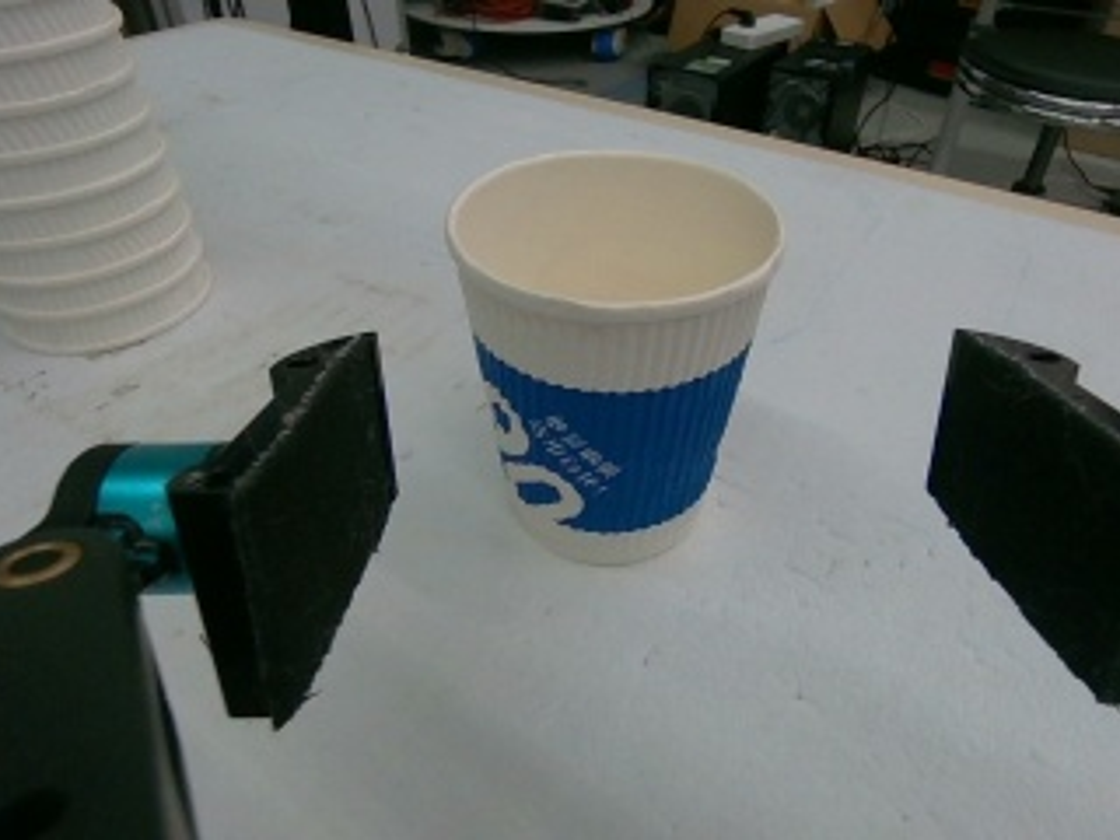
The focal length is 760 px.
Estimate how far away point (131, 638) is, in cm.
5.6
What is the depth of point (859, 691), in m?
0.186
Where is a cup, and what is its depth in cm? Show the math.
Location: (614, 246)
Endpoints: (594, 151), (685, 533)
Size in pixels = √((685 − 594)² + (533 − 151)²) = 393 px
Actual size ≈ 10.7 cm
Depth = focal length × actual size / size in pixels = 760 × 10.7 / 393 = 20.7 cm
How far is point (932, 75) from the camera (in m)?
2.420
